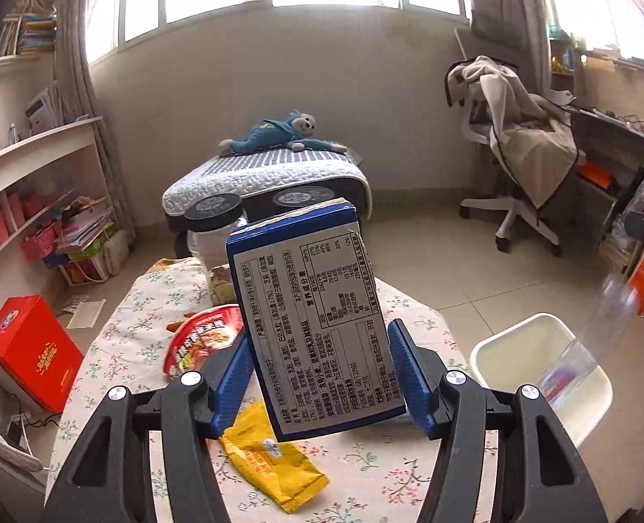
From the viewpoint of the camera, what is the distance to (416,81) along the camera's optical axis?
100.6 centimetres

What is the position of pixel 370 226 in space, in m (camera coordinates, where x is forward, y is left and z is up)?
(1.172, -0.215, 0.155)

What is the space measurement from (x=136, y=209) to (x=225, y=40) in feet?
3.122

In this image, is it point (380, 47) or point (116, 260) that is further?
point (116, 260)

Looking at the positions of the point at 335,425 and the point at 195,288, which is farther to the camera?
the point at 195,288

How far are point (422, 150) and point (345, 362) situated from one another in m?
1.354

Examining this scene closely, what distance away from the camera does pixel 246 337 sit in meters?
0.101

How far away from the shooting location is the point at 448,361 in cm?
30.5

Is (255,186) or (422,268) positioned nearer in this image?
(255,186)

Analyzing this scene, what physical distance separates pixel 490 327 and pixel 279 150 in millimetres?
872

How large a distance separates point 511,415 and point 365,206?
64.3cm

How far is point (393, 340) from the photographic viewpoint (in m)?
0.104

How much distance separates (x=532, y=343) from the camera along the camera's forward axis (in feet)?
1.121

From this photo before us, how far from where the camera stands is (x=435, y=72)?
97.9cm

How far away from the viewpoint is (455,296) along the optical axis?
0.765 metres

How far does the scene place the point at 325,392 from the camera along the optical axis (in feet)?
0.315

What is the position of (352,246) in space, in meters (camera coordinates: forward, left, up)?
(0.104, -0.012, 0.006)

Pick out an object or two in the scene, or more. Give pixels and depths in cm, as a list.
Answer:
- floral tablecloth (372,481): 19.5 cm
- yellow foil snack wrapper (272,458): 21.3 cm
- red instant-noodle lid (203,337): 28.9 cm
- printed white nutrition panel (316,325): 10.0 cm
